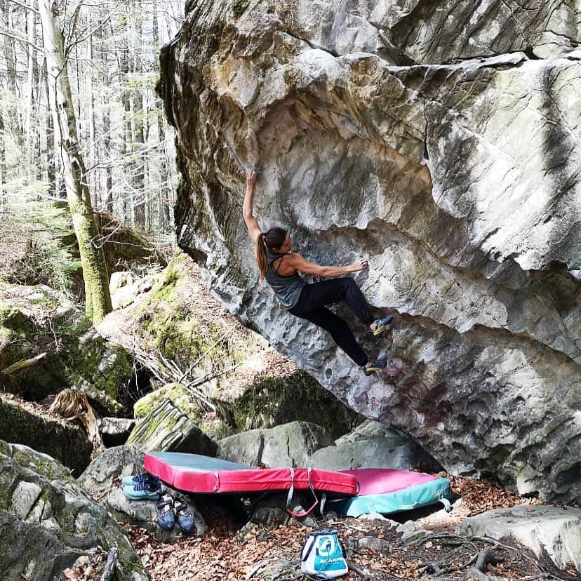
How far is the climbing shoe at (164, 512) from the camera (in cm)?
573.0
